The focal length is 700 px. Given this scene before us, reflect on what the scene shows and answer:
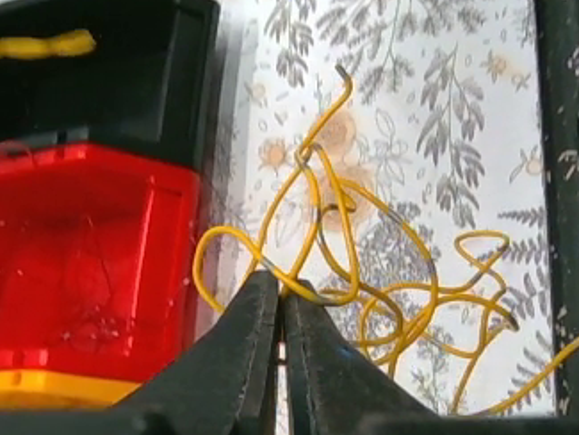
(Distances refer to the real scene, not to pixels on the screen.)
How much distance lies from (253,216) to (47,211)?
137 mm

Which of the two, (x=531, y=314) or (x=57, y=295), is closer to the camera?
(x=531, y=314)

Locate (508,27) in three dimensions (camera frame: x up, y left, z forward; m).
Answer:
(0.104, -0.120, 0.382)

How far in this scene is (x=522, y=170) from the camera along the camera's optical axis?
0.350 m

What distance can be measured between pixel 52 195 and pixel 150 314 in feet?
0.353

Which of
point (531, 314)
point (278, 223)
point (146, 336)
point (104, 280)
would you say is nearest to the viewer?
point (531, 314)

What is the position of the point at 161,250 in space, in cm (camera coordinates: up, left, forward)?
(-1.8, 7.0, 38.0)

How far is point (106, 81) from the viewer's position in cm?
50.1

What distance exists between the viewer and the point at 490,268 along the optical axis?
33.8cm

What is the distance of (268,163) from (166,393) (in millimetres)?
339

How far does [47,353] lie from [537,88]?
281 millimetres

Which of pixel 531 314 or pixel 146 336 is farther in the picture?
pixel 146 336

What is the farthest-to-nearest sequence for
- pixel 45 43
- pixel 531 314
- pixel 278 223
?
1. pixel 45 43
2. pixel 278 223
3. pixel 531 314

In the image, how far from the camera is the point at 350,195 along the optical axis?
387 millimetres

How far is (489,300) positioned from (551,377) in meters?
0.045

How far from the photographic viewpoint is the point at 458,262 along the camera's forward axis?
348mm

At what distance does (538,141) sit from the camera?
35.2cm

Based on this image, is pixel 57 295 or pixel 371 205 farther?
pixel 57 295

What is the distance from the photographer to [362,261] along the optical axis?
37.0cm

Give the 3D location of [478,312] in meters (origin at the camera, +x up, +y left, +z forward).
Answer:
(-0.046, -0.090, 0.335)

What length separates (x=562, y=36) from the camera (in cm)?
37.0

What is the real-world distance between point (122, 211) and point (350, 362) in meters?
0.361

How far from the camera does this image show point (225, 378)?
0.089 metres
